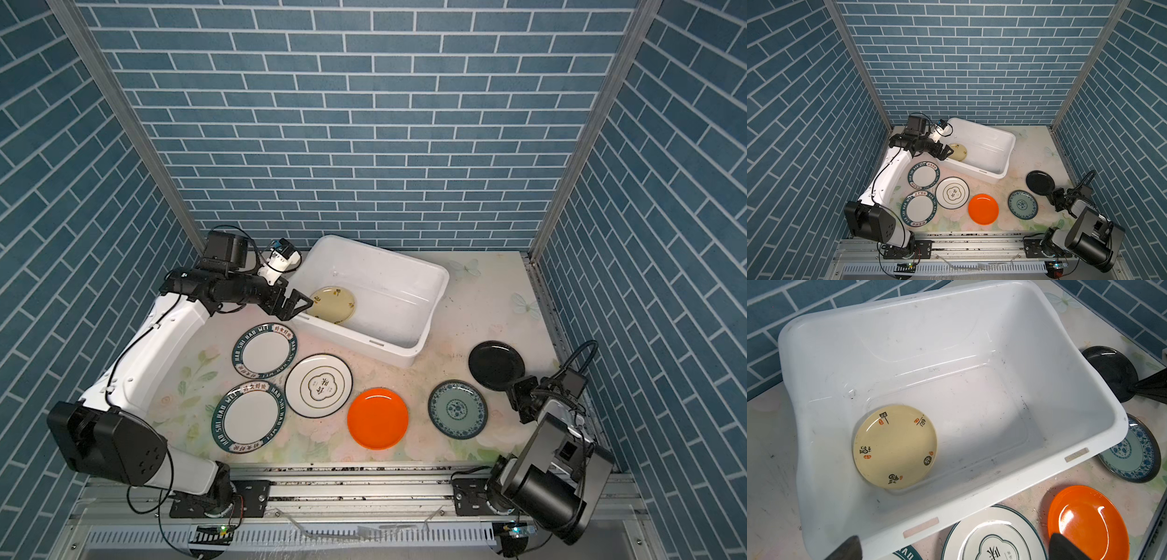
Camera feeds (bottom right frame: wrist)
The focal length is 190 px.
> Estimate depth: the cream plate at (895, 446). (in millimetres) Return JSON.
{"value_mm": 362}
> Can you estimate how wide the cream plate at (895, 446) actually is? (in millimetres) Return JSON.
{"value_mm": 151}
